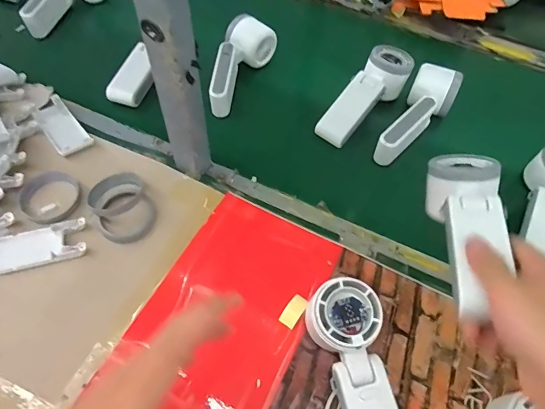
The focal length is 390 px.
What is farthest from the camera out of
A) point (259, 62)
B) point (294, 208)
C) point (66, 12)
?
point (66, 12)

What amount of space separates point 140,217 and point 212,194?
0.259 feet

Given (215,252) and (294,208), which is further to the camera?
(294,208)

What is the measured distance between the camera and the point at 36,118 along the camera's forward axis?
0.489 meters

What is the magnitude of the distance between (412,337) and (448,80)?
32.7 cm

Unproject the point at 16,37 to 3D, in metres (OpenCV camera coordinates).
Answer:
(-0.408, -0.266, 0.621)

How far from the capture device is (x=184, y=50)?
1.056 ft

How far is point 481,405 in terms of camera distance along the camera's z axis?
1.109ft

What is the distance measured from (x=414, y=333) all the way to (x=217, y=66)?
0.395 metres

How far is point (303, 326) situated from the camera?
1.196ft

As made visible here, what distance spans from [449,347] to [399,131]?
0.242m

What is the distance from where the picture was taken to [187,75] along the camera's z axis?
34.3cm

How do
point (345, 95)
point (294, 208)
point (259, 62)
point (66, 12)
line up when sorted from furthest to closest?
point (66, 12) → point (259, 62) → point (345, 95) → point (294, 208)

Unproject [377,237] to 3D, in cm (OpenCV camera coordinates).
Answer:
(11.4, 3.6, 42.9)

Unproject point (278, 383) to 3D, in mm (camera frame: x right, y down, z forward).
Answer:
(5, 154, 341)

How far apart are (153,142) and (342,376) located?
337 mm

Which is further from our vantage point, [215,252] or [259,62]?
[259,62]

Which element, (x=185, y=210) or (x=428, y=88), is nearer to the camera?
(x=185, y=210)

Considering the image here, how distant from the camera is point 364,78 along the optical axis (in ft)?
1.670

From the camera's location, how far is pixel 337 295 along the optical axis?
0.328 meters

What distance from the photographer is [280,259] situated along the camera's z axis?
1.315 ft

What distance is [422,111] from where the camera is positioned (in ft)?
1.587

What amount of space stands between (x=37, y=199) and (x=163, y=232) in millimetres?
141
